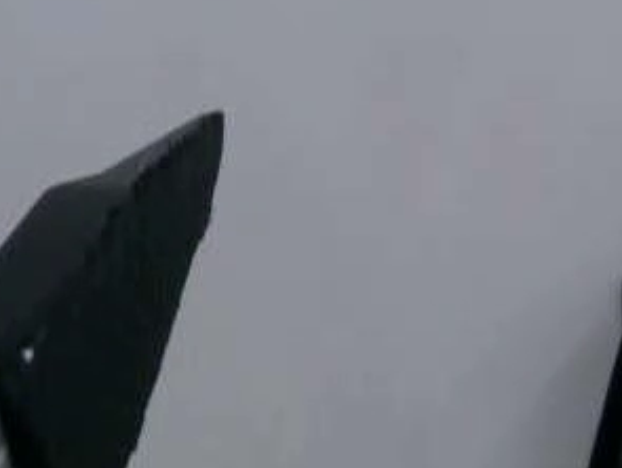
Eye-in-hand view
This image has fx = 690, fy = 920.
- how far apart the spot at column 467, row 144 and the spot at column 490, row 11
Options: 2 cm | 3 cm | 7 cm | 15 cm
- 7 cm
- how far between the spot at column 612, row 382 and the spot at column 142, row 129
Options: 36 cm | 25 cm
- 36 cm
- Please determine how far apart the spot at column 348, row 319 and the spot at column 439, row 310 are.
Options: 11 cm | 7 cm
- 7 cm
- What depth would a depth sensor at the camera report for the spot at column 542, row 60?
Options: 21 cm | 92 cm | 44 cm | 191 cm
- 44 cm
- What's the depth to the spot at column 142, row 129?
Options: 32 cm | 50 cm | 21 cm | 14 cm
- 50 cm
